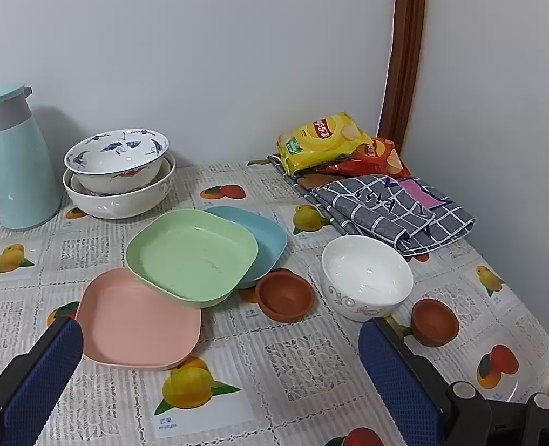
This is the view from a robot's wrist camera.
From where the camera stands, is the green plate located at (192, 258) or pixel (265, 28) closer? The green plate located at (192, 258).
Is the gap between the camera and pixel (370, 288) smaller than 60 centimetres? Answer yes or no. Yes.
Can you see whether the folded checked cloth located at (392, 207) or the pink plate located at (135, 325) is farther from the camera? The folded checked cloth.
What is the depth value of the light blue thermos jug located at (14, 161)? Roughly 38.9 centimetres.
What's the depth to pixel (420, 204)? Roughly 58.2 centimetres.
For this photo, is pixel (292, 189) or the blue plate located at (266, 235) closer to the camera? The blue plate located at (266, 235).
